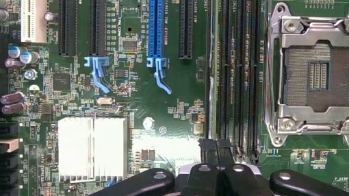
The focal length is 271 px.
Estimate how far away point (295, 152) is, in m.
0.196
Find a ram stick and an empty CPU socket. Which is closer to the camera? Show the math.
Ram stick: at (215, 41), depth ≈ 16.1 cm
Empty CPU socket: at (319, 73), depth ≈ 19.2 cm
Compare the depths: 16.1 < 19.2
Closer: ram stick
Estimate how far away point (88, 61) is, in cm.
17.5
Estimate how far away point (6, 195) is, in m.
0.180
